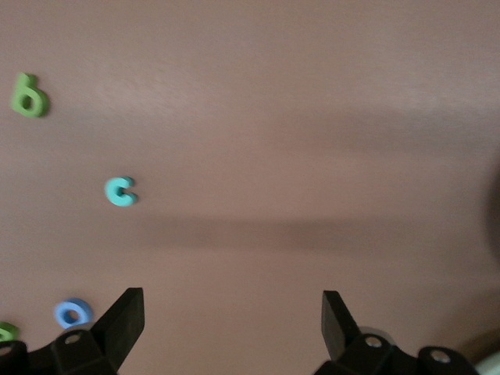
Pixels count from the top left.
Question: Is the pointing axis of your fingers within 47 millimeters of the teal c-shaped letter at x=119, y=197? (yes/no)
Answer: no

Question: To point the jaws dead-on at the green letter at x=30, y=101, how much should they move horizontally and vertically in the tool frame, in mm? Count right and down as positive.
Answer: [-177, -129]

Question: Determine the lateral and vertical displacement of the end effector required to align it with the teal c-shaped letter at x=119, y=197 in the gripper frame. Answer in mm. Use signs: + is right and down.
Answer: [-104, -48]

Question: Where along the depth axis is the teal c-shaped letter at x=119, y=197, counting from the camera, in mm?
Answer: 259

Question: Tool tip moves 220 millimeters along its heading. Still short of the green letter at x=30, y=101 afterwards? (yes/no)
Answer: no

